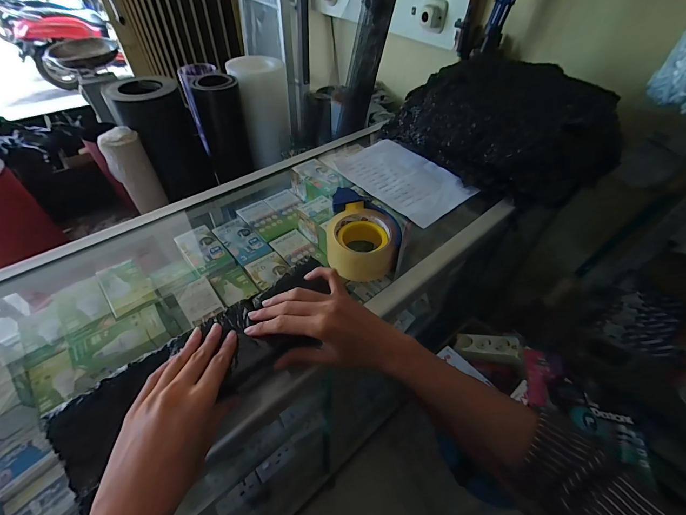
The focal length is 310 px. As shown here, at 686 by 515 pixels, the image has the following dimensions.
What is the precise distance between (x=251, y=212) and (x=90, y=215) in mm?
1246

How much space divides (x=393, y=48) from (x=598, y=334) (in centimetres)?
127.8

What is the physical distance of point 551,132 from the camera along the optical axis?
599 mm

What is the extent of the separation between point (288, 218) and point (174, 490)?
1.589 feet

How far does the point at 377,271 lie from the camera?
0.43 metres

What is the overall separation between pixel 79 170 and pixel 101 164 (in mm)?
243

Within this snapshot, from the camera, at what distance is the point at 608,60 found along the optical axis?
0.83m

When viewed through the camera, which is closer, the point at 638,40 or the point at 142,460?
the point at 142,460

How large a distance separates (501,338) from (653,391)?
0.56m

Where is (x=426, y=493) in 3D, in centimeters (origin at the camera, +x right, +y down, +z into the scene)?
(30.7, 86.5, 113.4)

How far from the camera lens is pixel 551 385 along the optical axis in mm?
715

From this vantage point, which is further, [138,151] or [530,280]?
[530,280]

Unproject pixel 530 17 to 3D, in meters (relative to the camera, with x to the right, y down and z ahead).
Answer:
(0.582, -0.745, 0.958)

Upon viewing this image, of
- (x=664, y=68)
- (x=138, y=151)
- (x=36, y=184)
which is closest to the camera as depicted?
(x=664, y=68)

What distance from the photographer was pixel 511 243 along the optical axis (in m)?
1.30

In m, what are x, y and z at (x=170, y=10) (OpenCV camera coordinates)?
(-1.045, -1.497, 1.866)

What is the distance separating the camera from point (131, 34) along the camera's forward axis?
5.812ft

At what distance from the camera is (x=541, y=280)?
1262 mm

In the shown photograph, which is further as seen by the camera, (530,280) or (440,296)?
(530,280)

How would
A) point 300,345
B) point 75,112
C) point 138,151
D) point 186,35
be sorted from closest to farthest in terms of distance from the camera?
point 300,345 → point 138,151 → point 75,112 → point 186,35

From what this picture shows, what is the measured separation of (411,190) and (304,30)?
1471 millimetres

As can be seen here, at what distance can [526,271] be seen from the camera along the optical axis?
1300mm

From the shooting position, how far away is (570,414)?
25.45 inches
